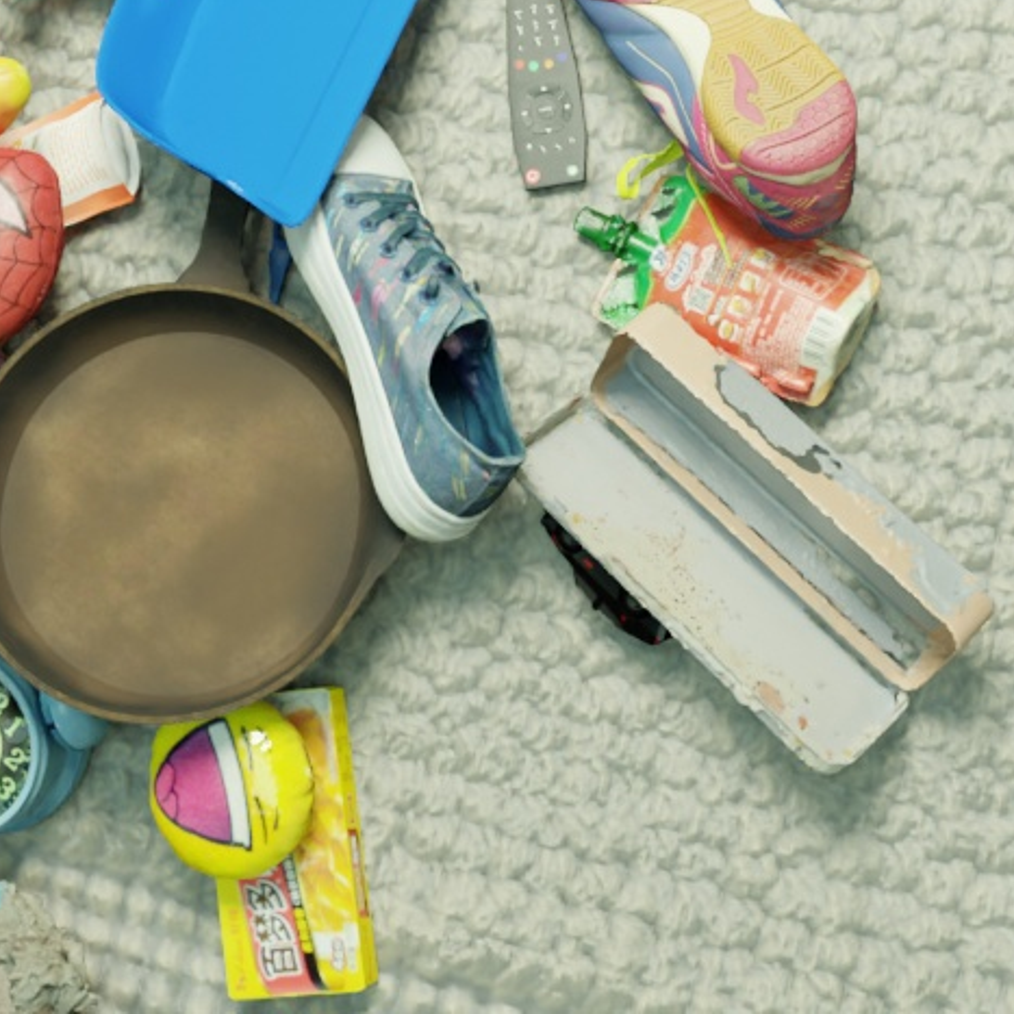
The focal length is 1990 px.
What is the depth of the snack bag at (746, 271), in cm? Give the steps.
Opposite edges: (578, 214), (855, 350)
Actual size ≈ 15.5 cm
Size in the image = √((855 − 578)² + (350 − 214)²) = 309 px
Distance from the camera = focal length × actual size / size in the image = 1990 × 15.5 / 309 = 99.8 cm
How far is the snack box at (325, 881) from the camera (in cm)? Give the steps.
Opposite edges: (284, 691), (315, 996)
Actual size ≈ 15.9 cm
Size in the image = √((315 − 284)² + (996 − 691)²) = 307 px
Distance from the camera = focal length × actual size / size in the image = 1990 × 15.9 / 307 = 103.1 cm
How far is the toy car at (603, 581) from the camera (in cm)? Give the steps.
Opposite edges: (541, 522), (661, 643)
Actual size ≈ 8.5 cm
Size in the image = √((661 − 541)² + (643 − 522)²) = 170 px
Distance from the camera = focal length × actual size / size in the image = 1990 × 8.5 / 170 = 99.5 cm
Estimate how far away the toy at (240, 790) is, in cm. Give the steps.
Opposite edges: (240, 707), (239, 879)
Actual size ≈ 8.7 cm
Size in the image = √((240 − 239)² + (879 − 707)²) = 172 px
Distance from the camera = focal length × actual size / size in the image = 1990 × 8.7 / 172 = 100.7 cm
